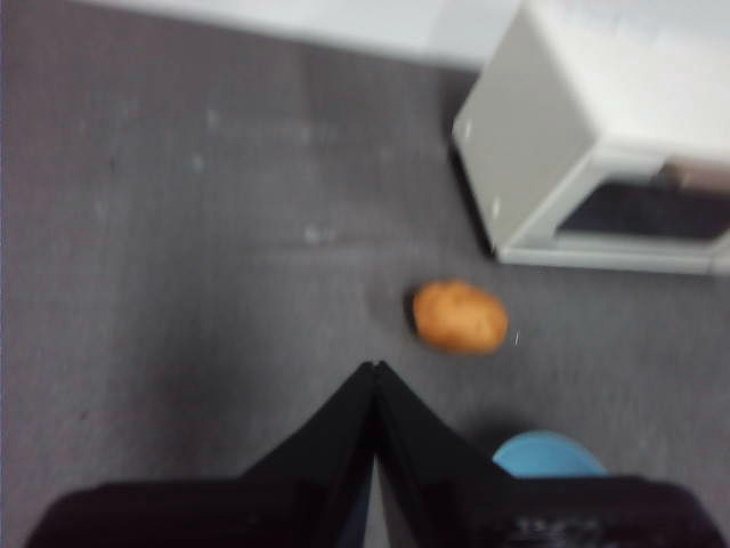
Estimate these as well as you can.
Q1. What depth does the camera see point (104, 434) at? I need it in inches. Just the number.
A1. 14.4

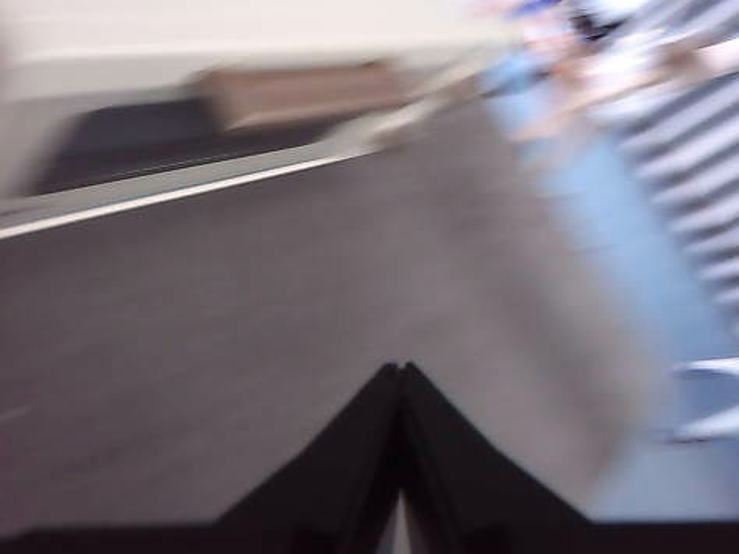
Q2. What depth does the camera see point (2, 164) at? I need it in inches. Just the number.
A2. 11.5

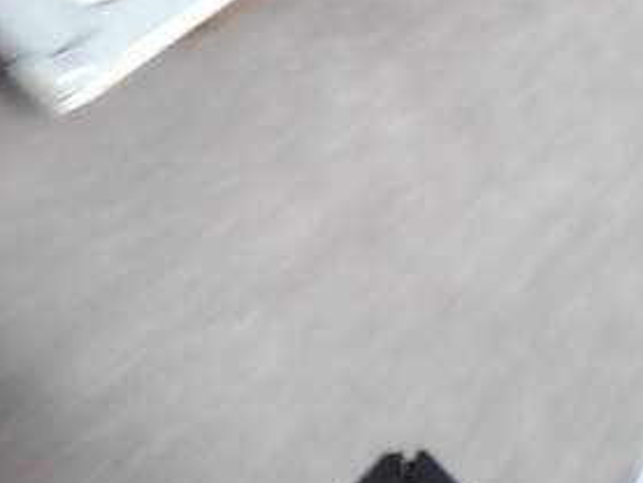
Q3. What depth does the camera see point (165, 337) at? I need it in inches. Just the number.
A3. 13.5

